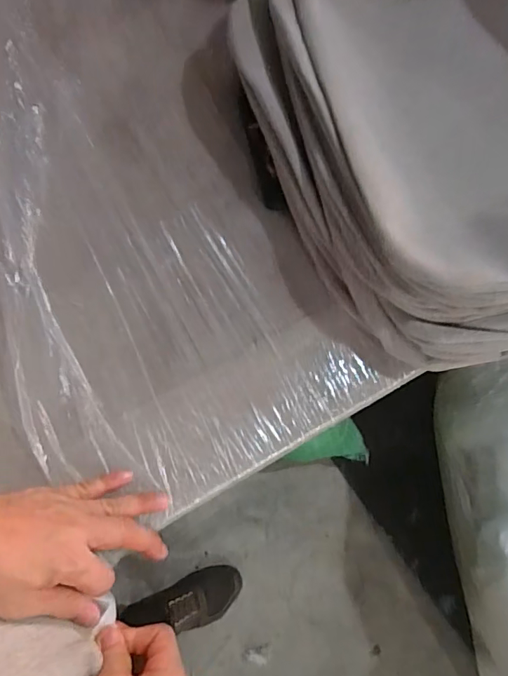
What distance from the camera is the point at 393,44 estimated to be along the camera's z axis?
20.13 inches

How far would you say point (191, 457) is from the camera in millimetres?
452

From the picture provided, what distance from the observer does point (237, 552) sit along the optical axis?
1.111 m

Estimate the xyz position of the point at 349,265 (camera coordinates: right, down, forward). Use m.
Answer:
(0.090, -0.066, 0.465)

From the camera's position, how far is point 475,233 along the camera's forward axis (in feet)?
1.453

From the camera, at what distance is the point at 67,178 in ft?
1.904

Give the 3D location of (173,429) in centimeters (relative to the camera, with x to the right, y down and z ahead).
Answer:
(-7.5, 8.7, 45.7)

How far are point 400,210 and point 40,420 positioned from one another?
0.376 metres

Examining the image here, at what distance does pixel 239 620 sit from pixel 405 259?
94.3 centimetres

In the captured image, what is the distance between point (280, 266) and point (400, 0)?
29.8 cm

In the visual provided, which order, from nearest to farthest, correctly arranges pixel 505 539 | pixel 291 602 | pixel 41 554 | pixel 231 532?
1. pixel 41 554
2. pixel 505 539
3. pixel 291 602
4. pixel 231 532

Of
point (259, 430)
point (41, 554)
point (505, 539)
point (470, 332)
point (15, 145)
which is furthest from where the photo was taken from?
point (505, 539)

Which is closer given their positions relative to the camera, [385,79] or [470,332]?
[470,332]

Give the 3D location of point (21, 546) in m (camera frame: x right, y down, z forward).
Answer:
(-0.163, 0.147, 0.336)

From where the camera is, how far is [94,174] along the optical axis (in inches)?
23.19

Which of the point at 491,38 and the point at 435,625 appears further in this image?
the point at 435,625

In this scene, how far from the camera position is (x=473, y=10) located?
0.525 meters

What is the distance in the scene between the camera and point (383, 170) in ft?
1.474

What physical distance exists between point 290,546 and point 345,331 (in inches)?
30.88

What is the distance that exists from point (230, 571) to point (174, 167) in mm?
883

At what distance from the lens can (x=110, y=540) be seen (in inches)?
15.33

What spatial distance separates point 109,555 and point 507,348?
1.311 ft
